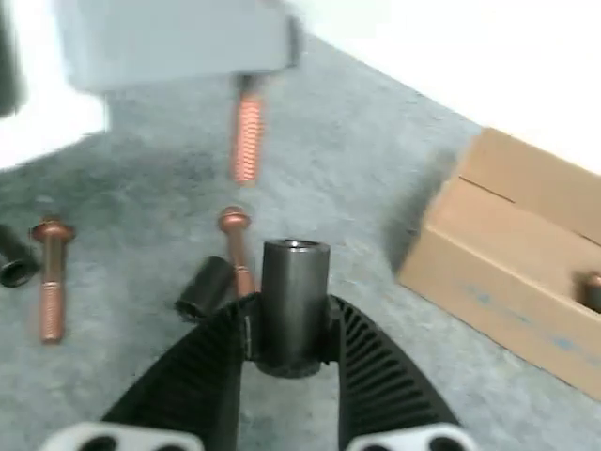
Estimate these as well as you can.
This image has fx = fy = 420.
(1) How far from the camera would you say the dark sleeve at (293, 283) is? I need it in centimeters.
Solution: 11.5 cm
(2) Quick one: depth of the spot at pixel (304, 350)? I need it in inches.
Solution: 4.5 in
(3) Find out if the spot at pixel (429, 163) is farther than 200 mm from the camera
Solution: yes
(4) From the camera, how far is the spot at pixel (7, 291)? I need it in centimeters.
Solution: 20.9 cm
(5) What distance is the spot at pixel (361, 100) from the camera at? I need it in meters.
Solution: 0.432 m
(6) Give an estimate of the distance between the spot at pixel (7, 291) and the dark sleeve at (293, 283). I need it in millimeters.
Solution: 175 mm
